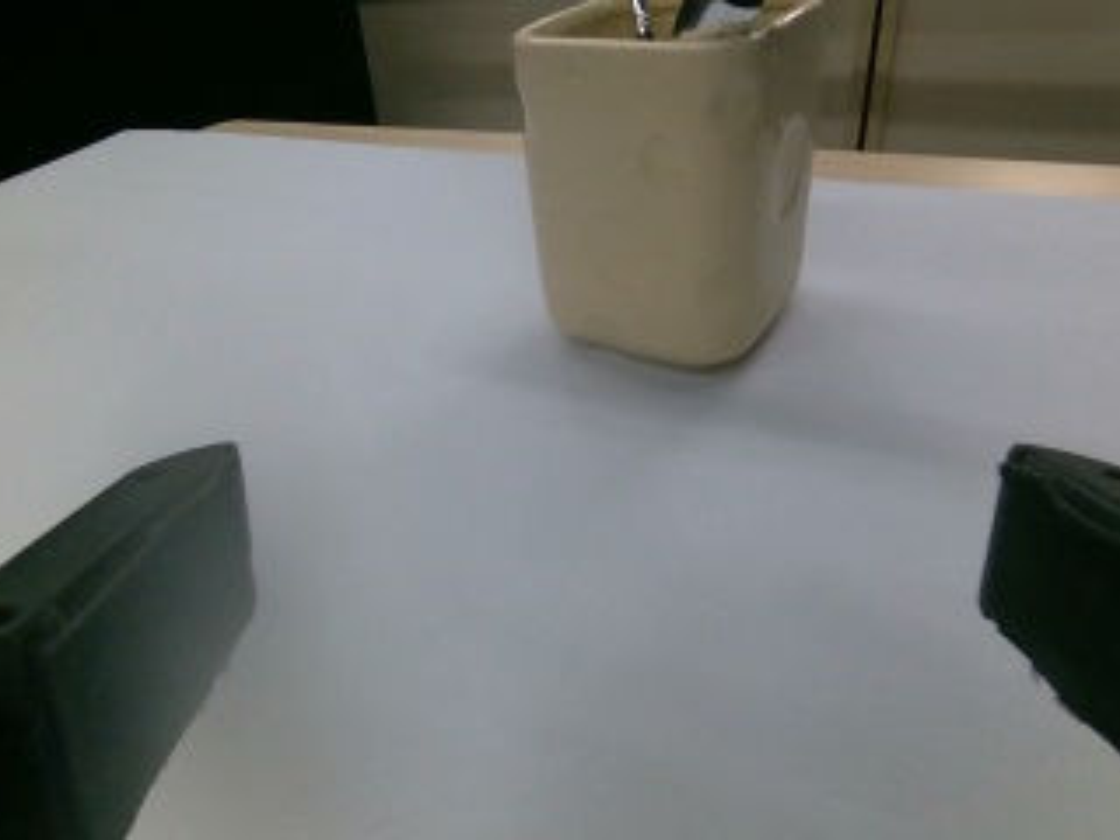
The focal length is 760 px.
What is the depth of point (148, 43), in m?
0.982
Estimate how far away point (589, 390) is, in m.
0.268
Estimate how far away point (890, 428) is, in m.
0.233
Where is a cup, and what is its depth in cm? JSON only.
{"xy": [670, 194], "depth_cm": 22.5}
